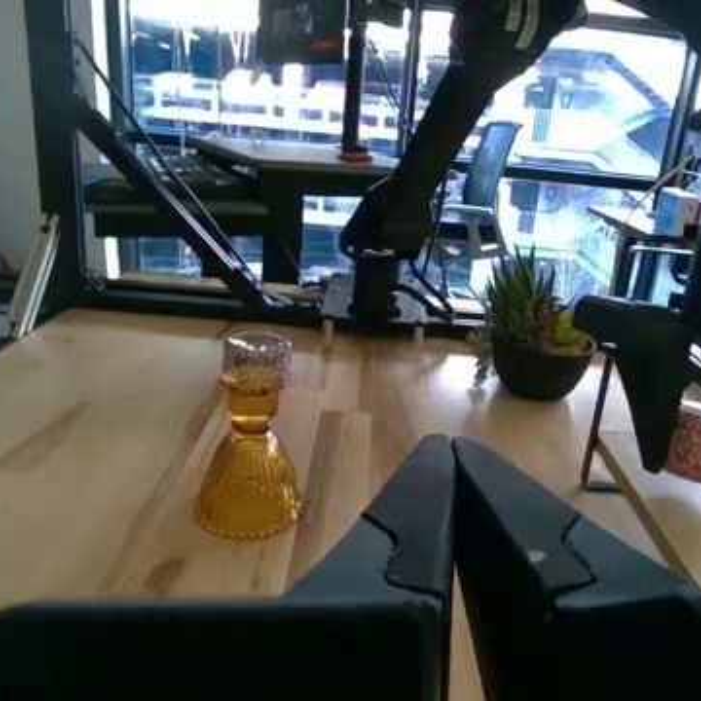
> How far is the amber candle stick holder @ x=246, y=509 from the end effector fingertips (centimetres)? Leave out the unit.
30.2
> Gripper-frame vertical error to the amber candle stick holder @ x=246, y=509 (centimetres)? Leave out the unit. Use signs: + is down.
16.8
